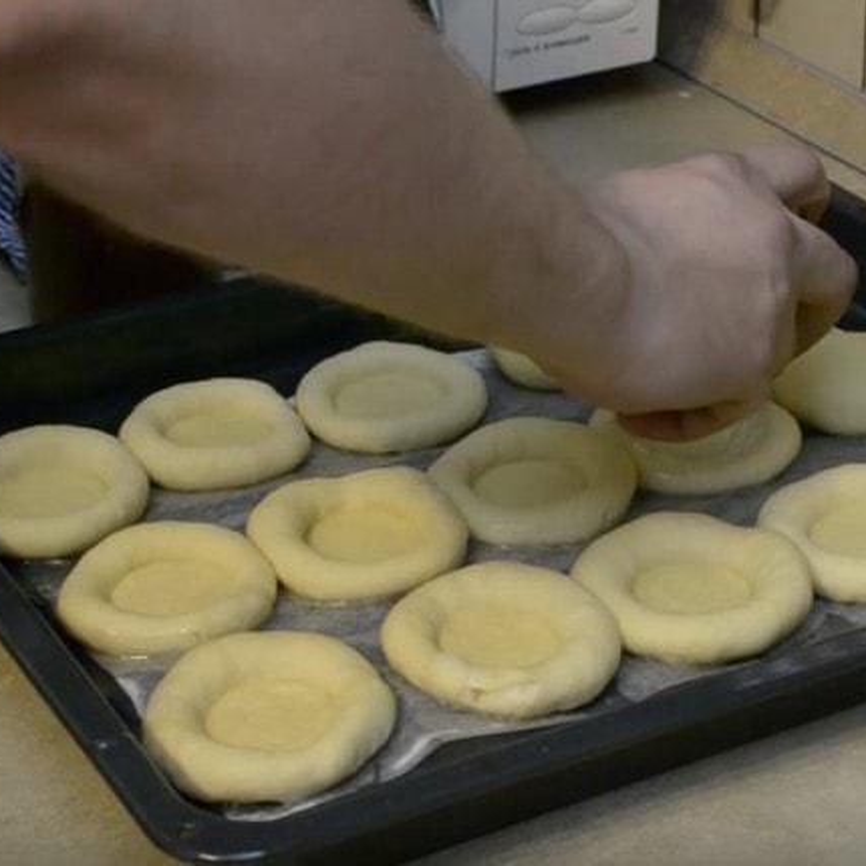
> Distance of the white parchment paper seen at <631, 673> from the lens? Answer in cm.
Roughly 118 centimetres
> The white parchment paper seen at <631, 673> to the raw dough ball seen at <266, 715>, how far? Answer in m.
Roughly 0.12 metres
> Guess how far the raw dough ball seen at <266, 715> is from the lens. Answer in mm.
Roughly 1148 millimetres
